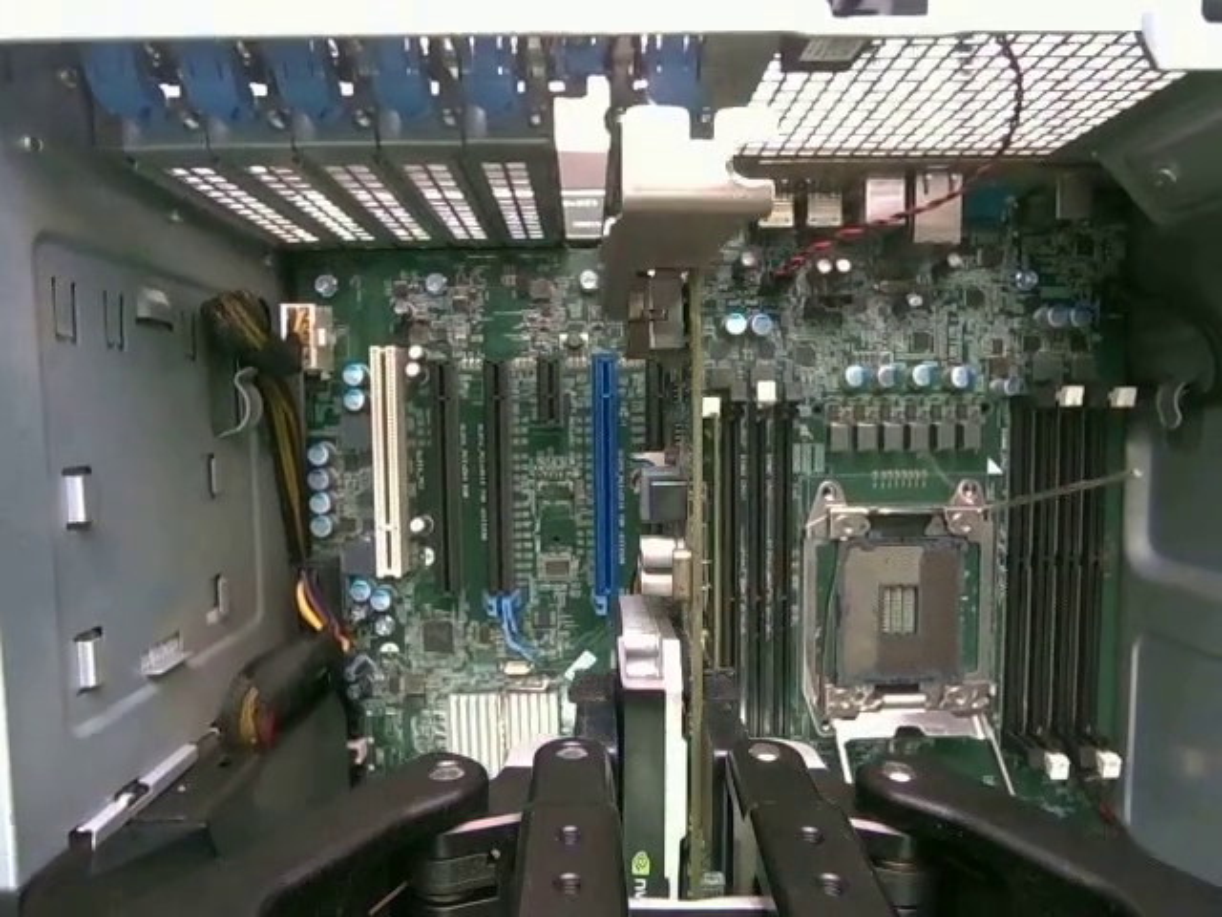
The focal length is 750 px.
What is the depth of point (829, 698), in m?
0.296
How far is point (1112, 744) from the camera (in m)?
0.298
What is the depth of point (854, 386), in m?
0.286
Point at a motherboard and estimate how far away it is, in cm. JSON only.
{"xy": [905, 444], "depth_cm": 29.0}
